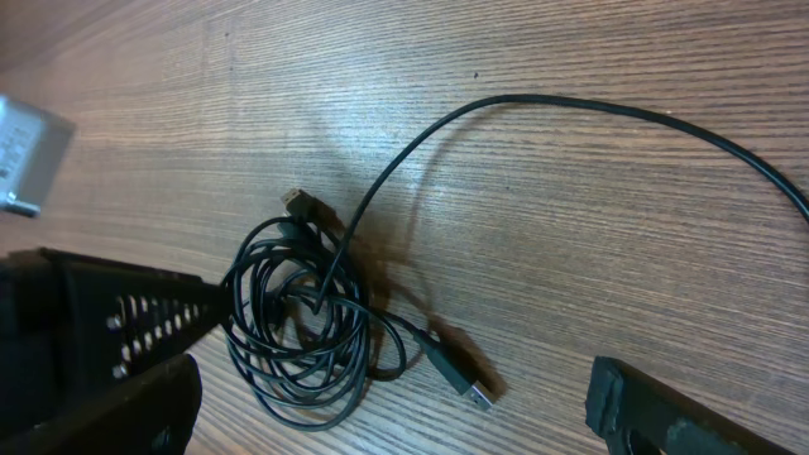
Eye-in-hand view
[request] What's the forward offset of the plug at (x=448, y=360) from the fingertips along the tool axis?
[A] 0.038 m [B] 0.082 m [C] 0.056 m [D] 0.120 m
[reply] B
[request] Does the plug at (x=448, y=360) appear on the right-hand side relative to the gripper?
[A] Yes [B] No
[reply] A
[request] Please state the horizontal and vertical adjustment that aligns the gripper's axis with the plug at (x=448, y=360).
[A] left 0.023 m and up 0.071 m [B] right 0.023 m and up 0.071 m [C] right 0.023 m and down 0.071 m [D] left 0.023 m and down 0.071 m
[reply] C
